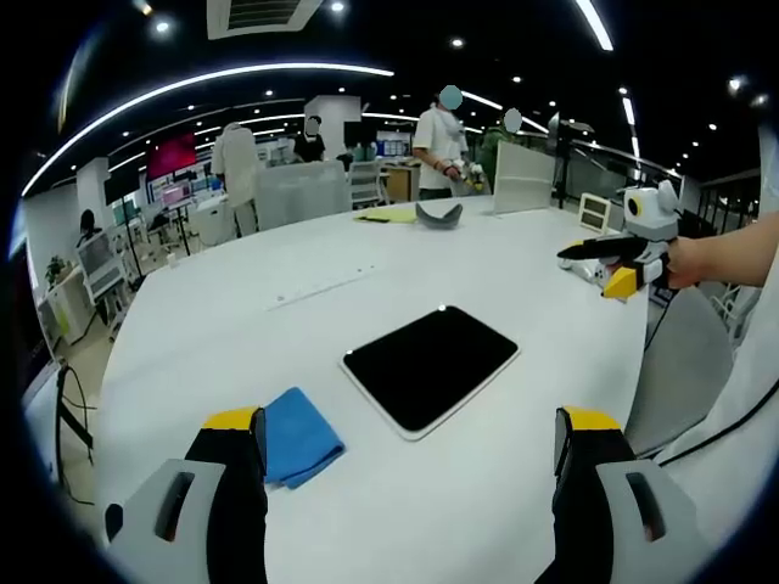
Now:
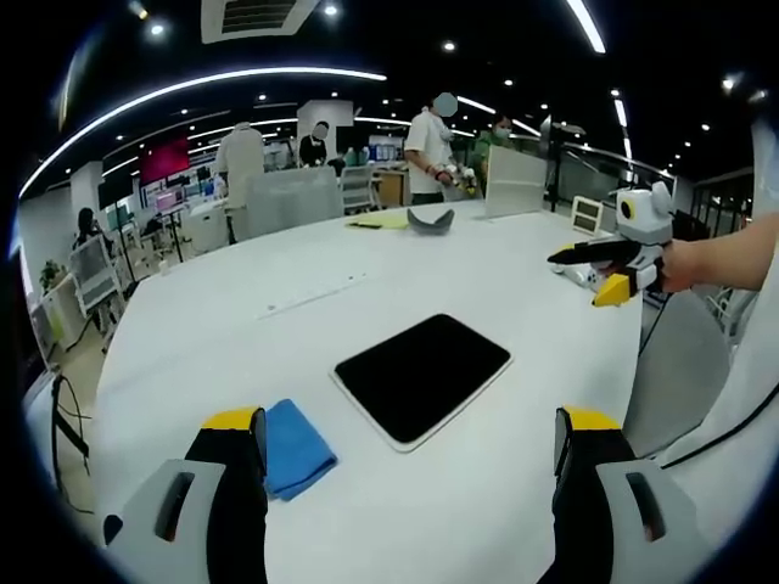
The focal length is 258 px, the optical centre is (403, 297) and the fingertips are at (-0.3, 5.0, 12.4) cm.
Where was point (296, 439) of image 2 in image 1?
[303, 428]
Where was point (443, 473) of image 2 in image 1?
[450, 463]
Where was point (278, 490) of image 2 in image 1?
[284, 478]
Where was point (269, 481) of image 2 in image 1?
[275, 469]
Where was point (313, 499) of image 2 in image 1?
[319, 488]
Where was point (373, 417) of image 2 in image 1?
[381, 406]
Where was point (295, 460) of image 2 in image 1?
[301, 448]
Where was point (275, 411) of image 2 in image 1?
[283, 400]
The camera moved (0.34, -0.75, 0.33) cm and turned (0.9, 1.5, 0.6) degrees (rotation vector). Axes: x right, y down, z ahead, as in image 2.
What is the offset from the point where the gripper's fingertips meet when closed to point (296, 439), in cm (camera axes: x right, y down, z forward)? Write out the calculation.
Match in image 1: (303, 428)
Lens distortion: too large to triangulate
Depth by eye ≈ 23.3 cm
Right of the camera ≈ -11.6 cm
Down from the camera ≈ 15.5 cm
From the fingertips = (right, down, depth) − fingertips = (-11.6, 15.5, 23.3) − (-0.3, 5.0, 12.4) = (-11.3, 10.5, 10.9) cm
Between the fingers? no
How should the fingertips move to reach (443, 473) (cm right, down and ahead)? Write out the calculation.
Match in image 1: (450, 463)
Lens distortion: too large to triangulate
Depth by eye ≈ 22.1 cm
Right of the camera ≈ 4.2 cm
Down from the camera ≈ 18.4 cm
From the fingertips = (right, down, depth) − fingertips = (4.2, 18.4, 22.1) − (-0.3, 5.0, 12.4) = (4.5, 13.4, 9.7) cm
Between the fingers? no
